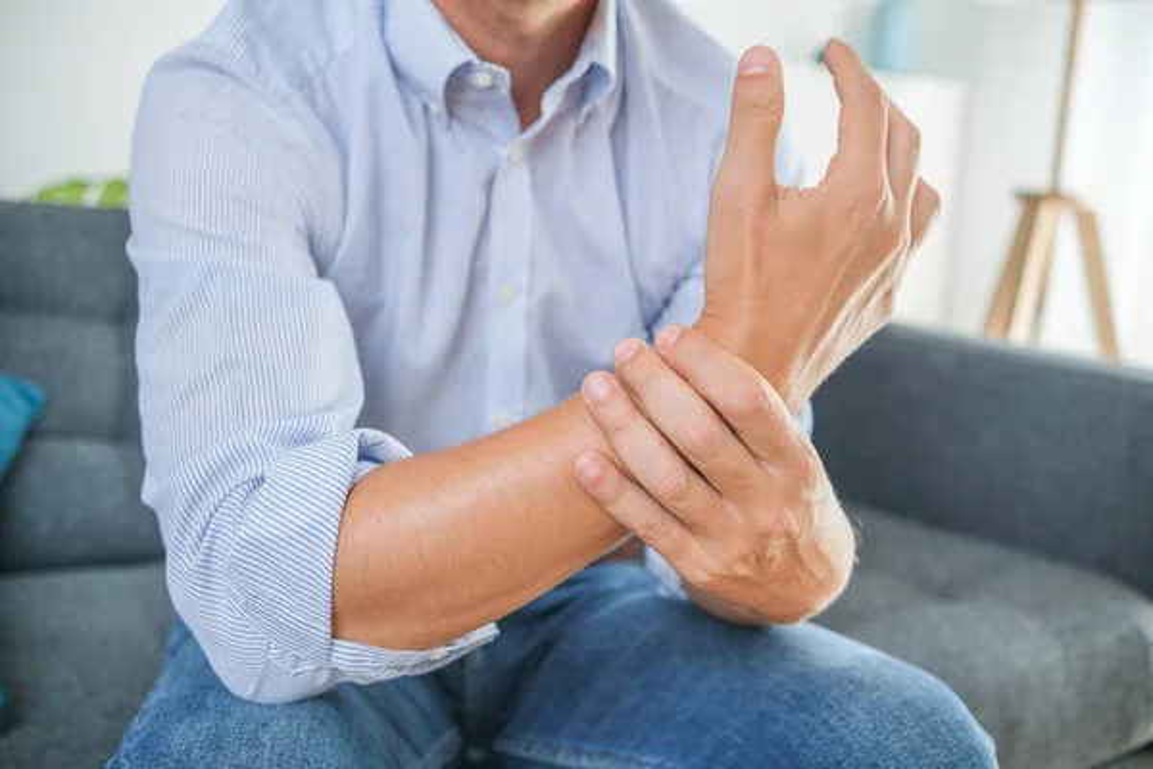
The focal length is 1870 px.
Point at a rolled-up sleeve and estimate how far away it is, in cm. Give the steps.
Position in the image: (250, 385)
Endpoints: (193, 50), (296, 696)
Size in pixels = √((296 − 193)² + (696 − 50)²) = 654 px
Physical size ≈ 37.0 cm
Depth = focal length × physical size ÷ size in pixels = 1870 × 37.0 ÷ 654 = 105.8 cm
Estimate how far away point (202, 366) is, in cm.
105.3
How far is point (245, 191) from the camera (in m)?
1.112
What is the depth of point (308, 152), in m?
1.165
